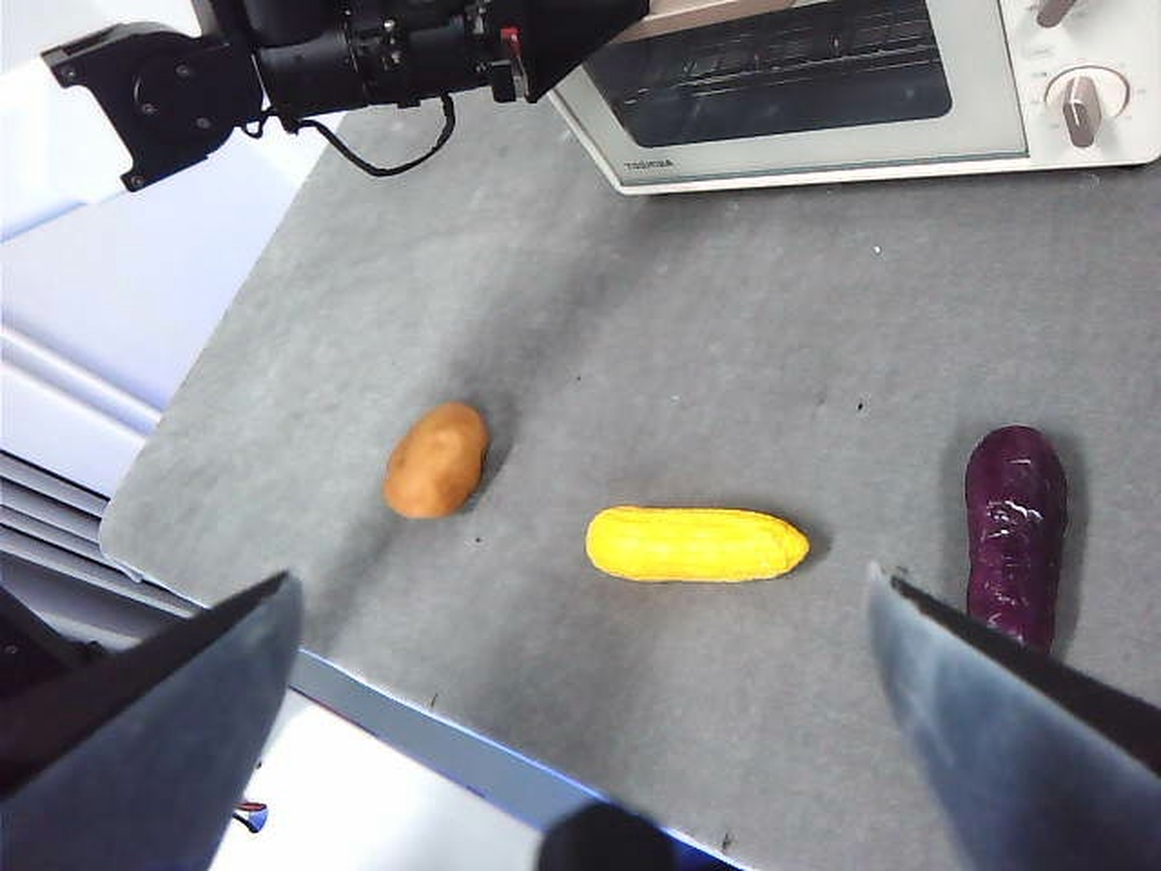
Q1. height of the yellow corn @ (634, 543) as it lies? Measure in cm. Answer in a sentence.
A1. I'd say 3.9 cm.

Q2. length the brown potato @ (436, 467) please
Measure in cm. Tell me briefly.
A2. 9.0 cm, roughly.

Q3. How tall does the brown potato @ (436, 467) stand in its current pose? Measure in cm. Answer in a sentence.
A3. It stands 5.0 cm high.

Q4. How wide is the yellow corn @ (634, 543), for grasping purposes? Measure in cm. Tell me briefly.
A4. About 3.9 cm.

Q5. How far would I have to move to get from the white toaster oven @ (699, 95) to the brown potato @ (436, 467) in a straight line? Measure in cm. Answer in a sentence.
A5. It comes to 30.4 cm.

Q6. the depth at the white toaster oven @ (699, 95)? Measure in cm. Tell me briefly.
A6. Roughly 52.4 cm.

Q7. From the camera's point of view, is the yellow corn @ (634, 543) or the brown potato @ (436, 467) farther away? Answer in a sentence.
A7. The brown potato is farther.

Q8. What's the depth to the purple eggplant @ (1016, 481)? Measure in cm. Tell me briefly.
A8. Close to 37.9 cm.

